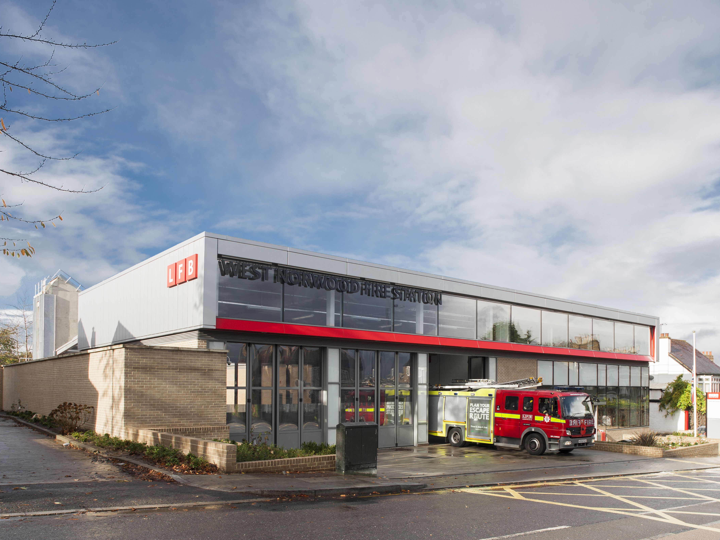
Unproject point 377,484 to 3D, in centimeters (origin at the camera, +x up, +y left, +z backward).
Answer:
(-448, -38, -1257)

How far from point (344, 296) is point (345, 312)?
57 cm

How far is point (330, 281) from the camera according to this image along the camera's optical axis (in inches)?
843

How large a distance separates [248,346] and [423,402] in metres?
8.45

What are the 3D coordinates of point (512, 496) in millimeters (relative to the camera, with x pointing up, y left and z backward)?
(-4599, -3087, -12124)

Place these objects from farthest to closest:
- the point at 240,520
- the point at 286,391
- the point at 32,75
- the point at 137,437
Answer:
the point at 286,391, the point at 137,437, the point at 240,520, the point at 32,75

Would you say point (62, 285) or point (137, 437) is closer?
point (137, 437)

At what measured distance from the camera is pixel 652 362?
3806cm

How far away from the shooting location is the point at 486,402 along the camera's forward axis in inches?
906

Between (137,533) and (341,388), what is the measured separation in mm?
14072

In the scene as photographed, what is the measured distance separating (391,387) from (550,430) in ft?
20.3

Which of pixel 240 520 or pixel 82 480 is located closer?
pixel 240 520

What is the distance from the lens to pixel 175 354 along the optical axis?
667 inches

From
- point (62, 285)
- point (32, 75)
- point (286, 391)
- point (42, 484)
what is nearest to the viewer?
point (32, 75)

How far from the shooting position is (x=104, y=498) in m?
9.90

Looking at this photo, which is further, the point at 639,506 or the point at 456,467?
the point at 456,467

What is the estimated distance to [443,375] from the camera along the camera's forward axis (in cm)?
2908

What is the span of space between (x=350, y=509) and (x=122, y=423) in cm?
834

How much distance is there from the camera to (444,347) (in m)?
25.1

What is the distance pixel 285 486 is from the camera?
1155cm

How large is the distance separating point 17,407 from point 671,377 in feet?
133

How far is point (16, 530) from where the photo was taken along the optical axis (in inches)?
309

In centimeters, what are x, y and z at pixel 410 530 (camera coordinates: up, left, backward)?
(-376, -73, -868)
